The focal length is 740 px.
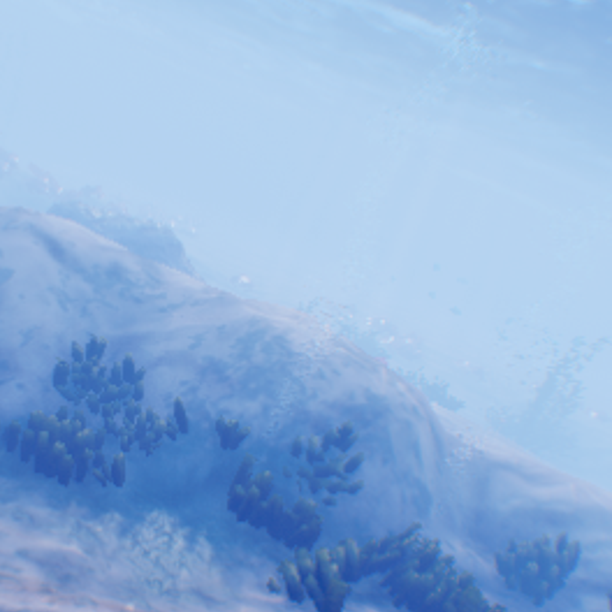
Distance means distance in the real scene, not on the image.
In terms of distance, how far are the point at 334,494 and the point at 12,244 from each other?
6778 mm

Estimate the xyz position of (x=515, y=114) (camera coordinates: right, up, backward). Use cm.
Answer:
(1019, 975, -4218)

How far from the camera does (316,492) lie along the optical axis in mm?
10312

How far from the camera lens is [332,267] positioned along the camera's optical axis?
6880 centimetres

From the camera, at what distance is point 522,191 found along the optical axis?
7782 cm

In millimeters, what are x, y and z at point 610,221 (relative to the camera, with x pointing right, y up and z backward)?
(26423, 7377, -75303)

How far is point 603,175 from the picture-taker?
51039 mm

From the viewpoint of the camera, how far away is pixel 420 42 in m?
34.1

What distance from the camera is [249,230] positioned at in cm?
7193

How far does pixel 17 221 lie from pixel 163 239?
10584 millimetres

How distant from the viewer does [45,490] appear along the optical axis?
8697mm

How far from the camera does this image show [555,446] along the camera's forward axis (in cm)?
3722

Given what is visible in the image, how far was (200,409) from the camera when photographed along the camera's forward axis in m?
10.7

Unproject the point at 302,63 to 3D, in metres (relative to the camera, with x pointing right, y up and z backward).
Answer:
(-0.81, 15.74, -50.57)

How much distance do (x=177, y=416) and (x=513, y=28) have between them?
22.3 m

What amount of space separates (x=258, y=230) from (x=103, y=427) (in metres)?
67.1

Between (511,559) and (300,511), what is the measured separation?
357cm
